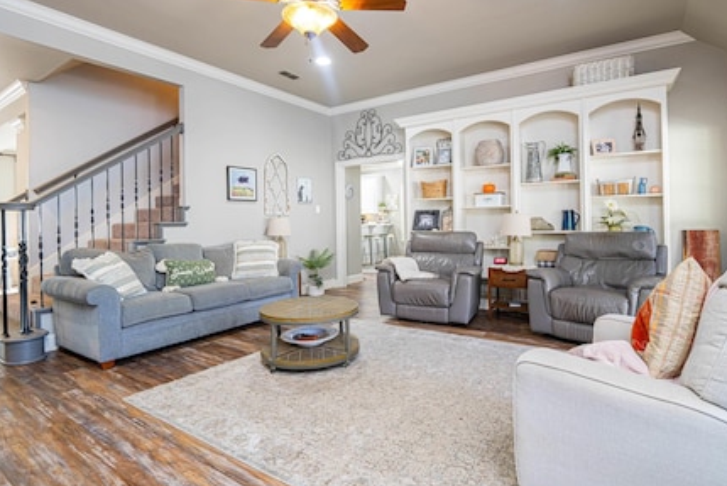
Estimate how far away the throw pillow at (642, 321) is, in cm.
173.1
